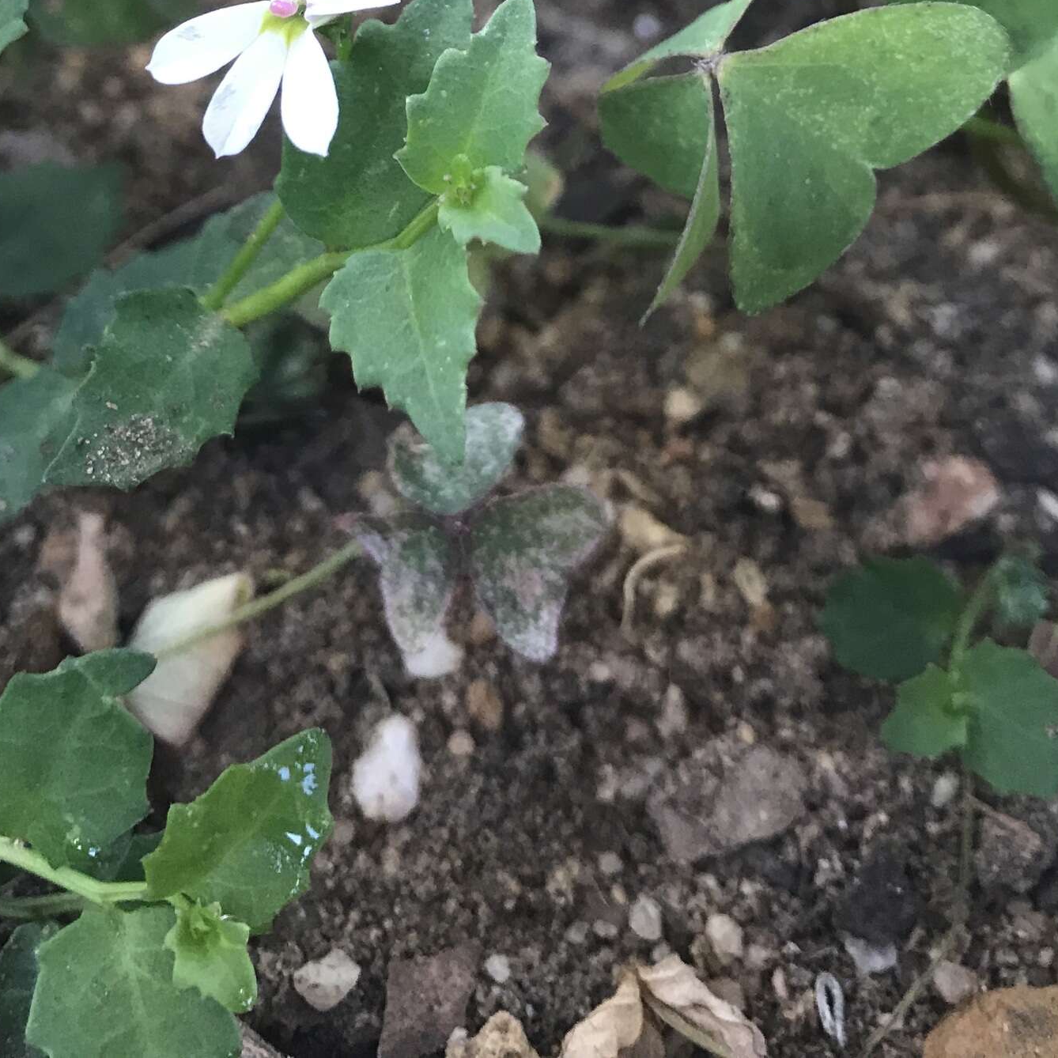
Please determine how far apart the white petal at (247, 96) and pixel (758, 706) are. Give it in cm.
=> 6
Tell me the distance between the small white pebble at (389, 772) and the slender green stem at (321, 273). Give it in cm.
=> 4
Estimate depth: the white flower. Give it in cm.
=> 11
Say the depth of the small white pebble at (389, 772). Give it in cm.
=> 13
